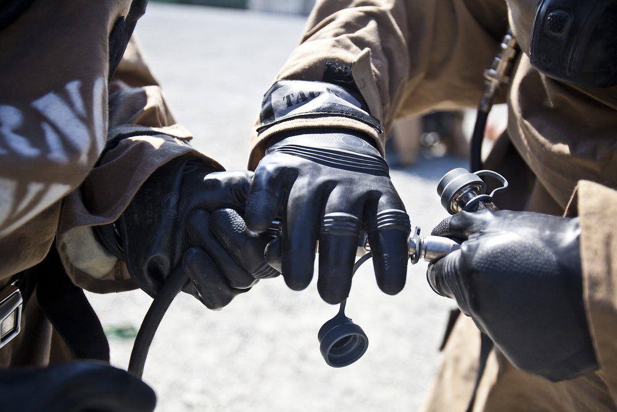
* **measured depth of the black strap located at [67, 308]:** 71.3 cm
* **depth reading for point [182, 231]:** 68.7 cm
* **point [269, 178] distance to camera:** 63.3 cm
* **depth reading for the black rubber glove located at [190, 233]:** 67.9 cm
* **viewer distance to the brown fabric sleeve located at [119, 172]:** 68.1 cm
* **d(the black rubber glove located at [190, 233], point [269, 178]):** 9.3 cm
* **the glove finger located at [339, 244] depth value:** 60.9 cm
